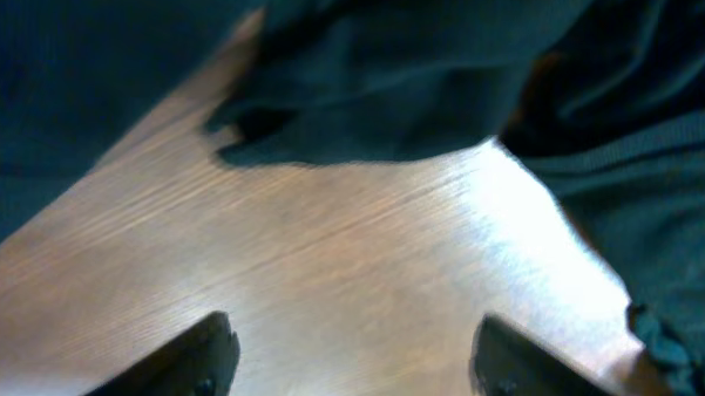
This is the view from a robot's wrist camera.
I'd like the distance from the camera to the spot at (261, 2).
12.8 centimetres

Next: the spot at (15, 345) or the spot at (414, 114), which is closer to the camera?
the spot at (414, 114)

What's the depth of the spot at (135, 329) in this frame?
19.6 centimetres

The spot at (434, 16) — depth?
11.4 centimetres

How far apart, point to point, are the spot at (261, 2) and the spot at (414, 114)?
6.4 centimetres

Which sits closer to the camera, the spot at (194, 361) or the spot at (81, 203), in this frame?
the spot at (194, 361)

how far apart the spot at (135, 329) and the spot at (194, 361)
14.4 centimetres

